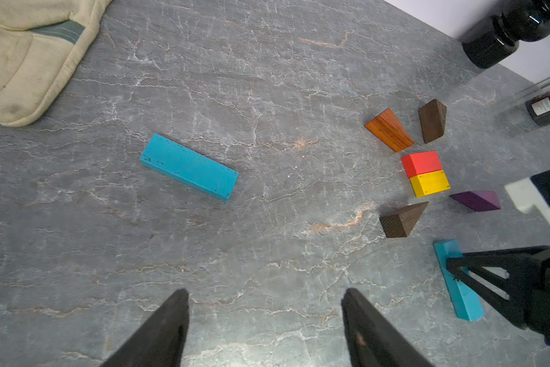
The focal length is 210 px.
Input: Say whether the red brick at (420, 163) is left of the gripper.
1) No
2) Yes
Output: 1
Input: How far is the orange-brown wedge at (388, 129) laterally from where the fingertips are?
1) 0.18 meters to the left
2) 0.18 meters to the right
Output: 2
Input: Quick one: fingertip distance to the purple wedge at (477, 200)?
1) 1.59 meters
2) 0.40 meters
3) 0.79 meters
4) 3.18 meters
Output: 2
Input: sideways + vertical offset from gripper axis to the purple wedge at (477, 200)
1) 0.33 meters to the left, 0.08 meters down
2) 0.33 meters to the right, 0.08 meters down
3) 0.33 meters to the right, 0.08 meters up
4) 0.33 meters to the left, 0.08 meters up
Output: 2
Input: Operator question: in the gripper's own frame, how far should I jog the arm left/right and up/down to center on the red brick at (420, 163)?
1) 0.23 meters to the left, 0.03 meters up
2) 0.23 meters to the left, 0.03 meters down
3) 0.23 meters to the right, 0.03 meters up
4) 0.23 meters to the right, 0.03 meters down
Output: 4
